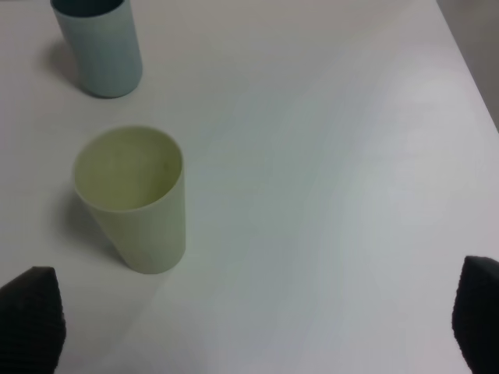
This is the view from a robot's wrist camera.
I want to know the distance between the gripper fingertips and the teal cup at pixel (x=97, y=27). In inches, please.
Around 15.0 inches to the teal cup at pixel (x=97, y=27).
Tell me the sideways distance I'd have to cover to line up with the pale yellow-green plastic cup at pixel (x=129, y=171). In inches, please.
My estimate is 3.5 inches left.
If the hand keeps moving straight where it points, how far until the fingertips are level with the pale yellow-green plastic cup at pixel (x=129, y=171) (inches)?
About 9.7 inches along the axis.
